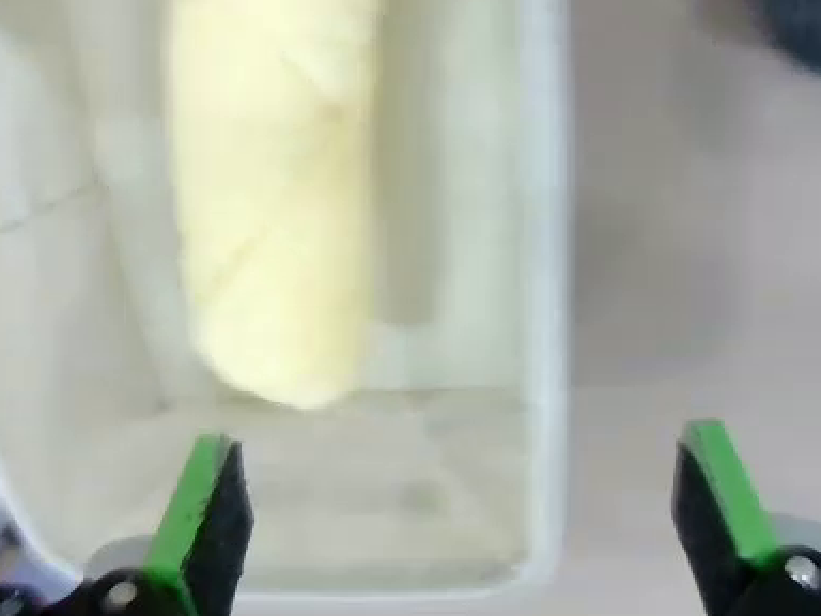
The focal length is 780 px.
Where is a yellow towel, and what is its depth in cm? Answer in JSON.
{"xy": [283, 116], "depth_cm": 26.6}
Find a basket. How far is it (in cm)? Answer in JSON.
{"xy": [541, 244], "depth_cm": 21.9}
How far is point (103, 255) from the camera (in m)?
0.352
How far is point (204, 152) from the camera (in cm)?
27.3
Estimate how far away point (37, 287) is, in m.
0.302
